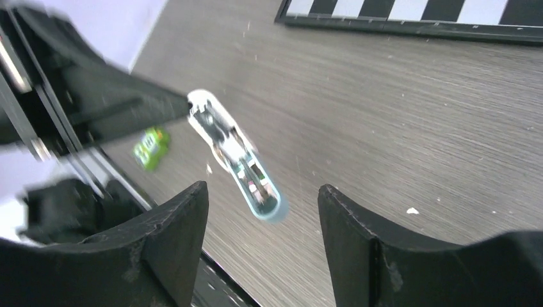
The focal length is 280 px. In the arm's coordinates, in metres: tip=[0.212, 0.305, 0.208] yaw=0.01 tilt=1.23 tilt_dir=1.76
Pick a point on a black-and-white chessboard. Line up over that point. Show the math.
Black-and-white chessboard: pixel (491, 19)
Where the gripper would land: (344, 219)
Error right in the picture: about 0.170 m
Error up in the picture: about 0.184 m
Picture right, in the arm's axes = (cos(yaw), sin(yaw)) = (cos(0.01), sin(0.01)) = (1.000, 0.010)
Picture up, in the arm's axes = (-sin(yaw), cos(yaw)) = (-0.010, 1.000)
Move = error right * picture right + error up * picture up = 0.170 * (1.000, 0.010) + 0.184 * (-0.010, 1.000) = (0.168, 0.186) m
Goal = tip + move = (0.212, 0.305) + (0.168, 0.186) = (0.380, 0.491) m
Distance to move = sqrt(0.168^2 + 0.186^2) = 0.251 m
Lined up before the move (within 0.02 m)? 0.251 >= 0.02, so no
